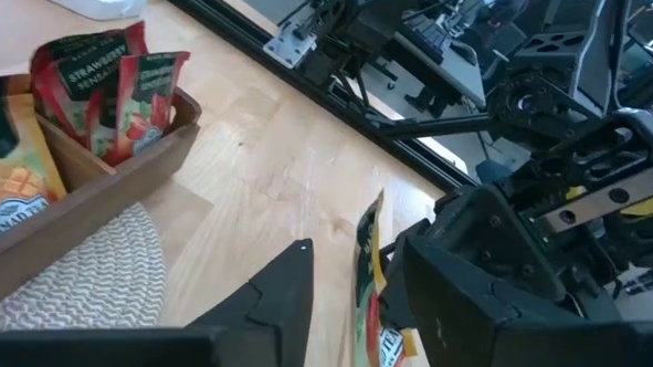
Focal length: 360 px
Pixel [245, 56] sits fifty centimetres from the camera.
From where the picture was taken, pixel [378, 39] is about forty-eight centimetres away.
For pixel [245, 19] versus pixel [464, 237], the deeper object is pixel [245, 19].
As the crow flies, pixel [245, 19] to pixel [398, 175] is thirty-three centimetres.
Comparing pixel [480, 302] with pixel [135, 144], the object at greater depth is pixel [135, 144].
